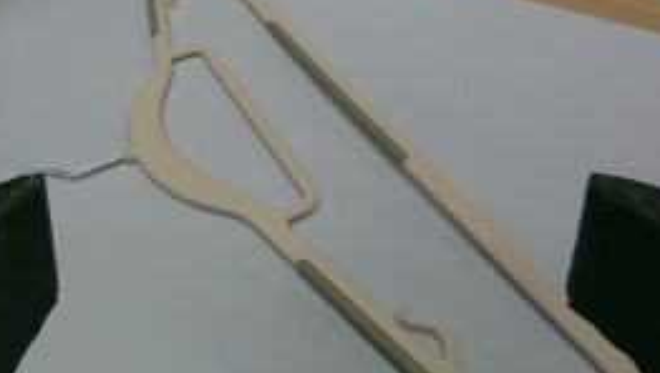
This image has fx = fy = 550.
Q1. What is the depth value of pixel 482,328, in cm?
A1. 22.0 cm

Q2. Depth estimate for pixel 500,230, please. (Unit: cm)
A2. 25.2 cm

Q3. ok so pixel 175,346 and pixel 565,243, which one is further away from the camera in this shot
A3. Pixel 565,243

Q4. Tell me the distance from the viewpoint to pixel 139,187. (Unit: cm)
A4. 26.2 cm

